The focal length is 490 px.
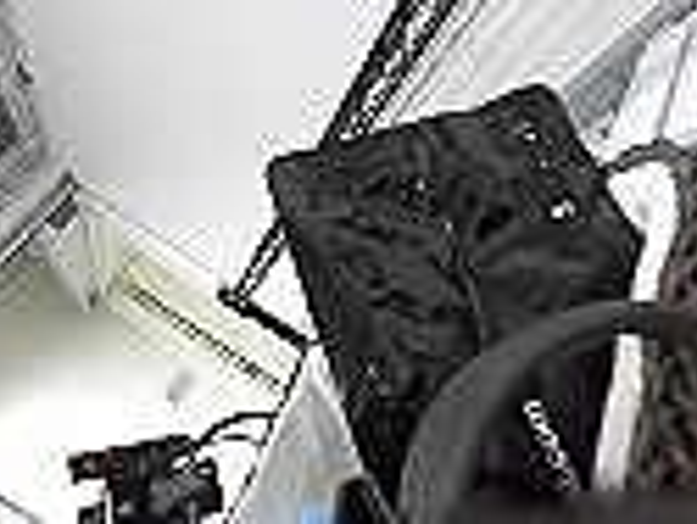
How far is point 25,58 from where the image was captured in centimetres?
107.5

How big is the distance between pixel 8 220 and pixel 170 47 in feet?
2.59

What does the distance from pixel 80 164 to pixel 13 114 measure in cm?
20.8

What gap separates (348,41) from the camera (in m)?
0.72

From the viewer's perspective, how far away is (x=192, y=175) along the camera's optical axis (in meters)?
1.17

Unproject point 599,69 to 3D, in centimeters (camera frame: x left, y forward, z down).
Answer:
(-28.2, 57.3, -21.7)

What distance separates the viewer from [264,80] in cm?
84.2

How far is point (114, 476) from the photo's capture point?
436 millimetres

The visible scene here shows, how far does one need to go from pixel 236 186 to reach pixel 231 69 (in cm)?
32.2

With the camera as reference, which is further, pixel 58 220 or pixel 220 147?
pixel 58 220

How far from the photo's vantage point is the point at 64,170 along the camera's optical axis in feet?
4.57

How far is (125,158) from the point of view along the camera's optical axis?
123.7 centimetres

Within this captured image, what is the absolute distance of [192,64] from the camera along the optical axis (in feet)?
2.88

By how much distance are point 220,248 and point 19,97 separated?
634 millimetres

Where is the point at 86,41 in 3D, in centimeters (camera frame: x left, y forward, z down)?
(53.4, 95.2, -44.9)

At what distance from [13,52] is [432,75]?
0.98 meters

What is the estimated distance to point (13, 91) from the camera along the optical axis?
45.15 inches

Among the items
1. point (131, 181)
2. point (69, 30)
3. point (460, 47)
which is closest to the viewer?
point (460, 47)

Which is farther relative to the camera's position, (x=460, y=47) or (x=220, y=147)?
(x=220, y=147)

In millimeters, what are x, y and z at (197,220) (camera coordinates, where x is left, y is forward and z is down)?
(421, 1332, -117)

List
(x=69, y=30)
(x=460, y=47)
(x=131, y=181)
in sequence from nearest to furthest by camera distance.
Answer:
(x=460, y=47) < (x=69, y=30) < (x=131, y=181)

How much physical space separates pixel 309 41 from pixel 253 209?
1.633ft

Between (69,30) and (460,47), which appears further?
(69,30)
